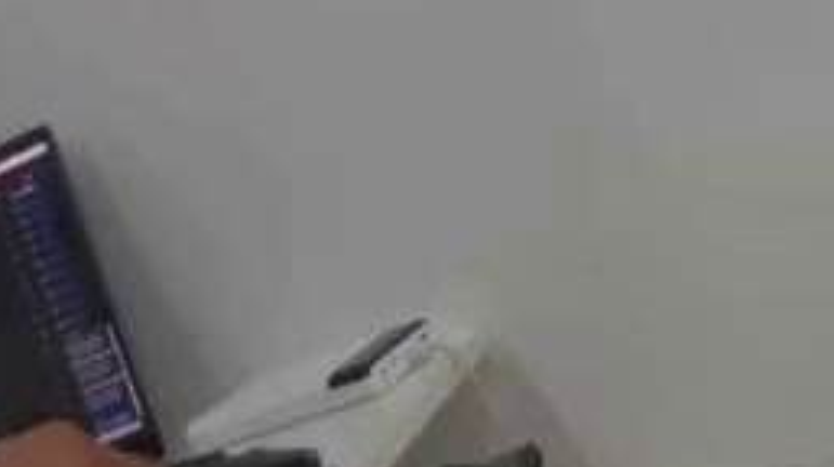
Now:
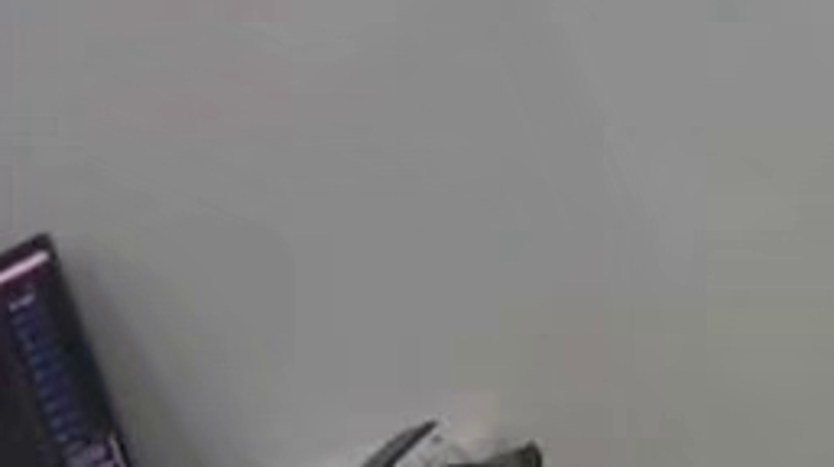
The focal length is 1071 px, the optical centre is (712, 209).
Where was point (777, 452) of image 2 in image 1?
[758, 361]
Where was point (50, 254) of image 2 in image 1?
[49, 146]
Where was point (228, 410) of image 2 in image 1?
[222, 304]
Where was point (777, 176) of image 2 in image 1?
[767, 88]
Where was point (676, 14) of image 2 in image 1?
out of view
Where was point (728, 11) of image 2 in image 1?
out of view
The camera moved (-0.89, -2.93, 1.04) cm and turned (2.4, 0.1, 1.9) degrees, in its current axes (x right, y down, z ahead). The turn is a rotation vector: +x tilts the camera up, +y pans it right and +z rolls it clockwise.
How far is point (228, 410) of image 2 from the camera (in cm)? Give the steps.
Same point in image 1: (222, 304)
Lens distortion: small
Without the rotation = (222, 304) rotated by (-2.4, -0.1, -1.9) degrees = (221, 366)
Disparity in y = 366 - 410 = -44 px
Pixels from centre = 366 - 209 = 157 px
Depth = (focal length * move down - pixels from centre * move ahead) / disparity = (1071 * (-2.93) - 157 * 1.04) / (-44) = (-3138.03 - 163.28) / (-44) = -3301.31 / (-44) = 75.0 cm
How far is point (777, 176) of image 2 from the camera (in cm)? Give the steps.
Same point in image 1: (767, 88)
Lens distortion: small
Without the rotation = (767, 88) rotated by (-2.4, -0.1, -1.9) degrees = (762, 132)
Disparity in y = 132 - 176 = -44 px
Pixels from centre = 132 - 209 = -77 px
Depth = (focal length * move down - pixels from centre * move ahead) / disparity = (1071 * (-2.93) - (-77) * 1.04) / (-44) = (-3138.03 - (-80.08)) / (-44) = -3057.95 / (-44) = 69.5 cm
